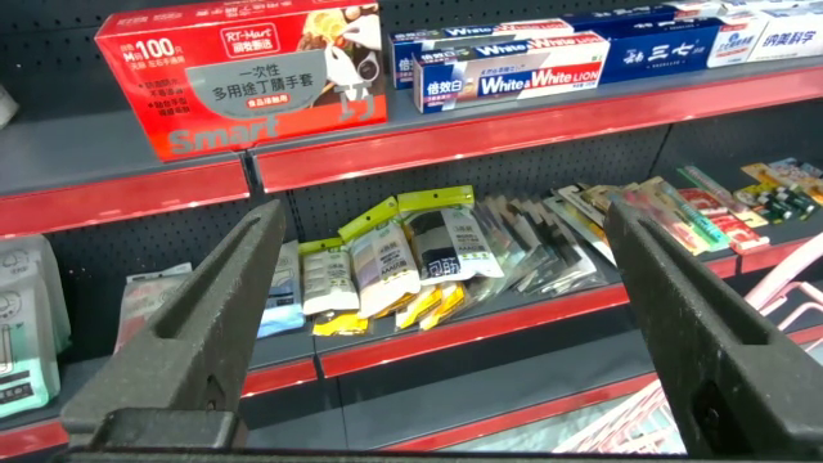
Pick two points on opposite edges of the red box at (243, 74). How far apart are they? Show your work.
Physical size ≈ 23.3 cm
Opposite edges: (123, 89), (381, 58)
Size in the image = √((381 − 123)² + (89 − 58)²) = 260 px
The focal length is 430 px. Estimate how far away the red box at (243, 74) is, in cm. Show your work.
Depth = focal length × physical size ÷ size in the image = 430 × 23.3 ÷ 260 = 38.5 cm
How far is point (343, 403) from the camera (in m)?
1.045
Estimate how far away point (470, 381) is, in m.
1.064
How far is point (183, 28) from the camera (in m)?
0.357
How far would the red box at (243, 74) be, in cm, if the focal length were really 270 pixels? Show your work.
Depth = focal length × physical size ÷ size in the image = 270 × 23.3 ÷ 260 = 24.2 cm
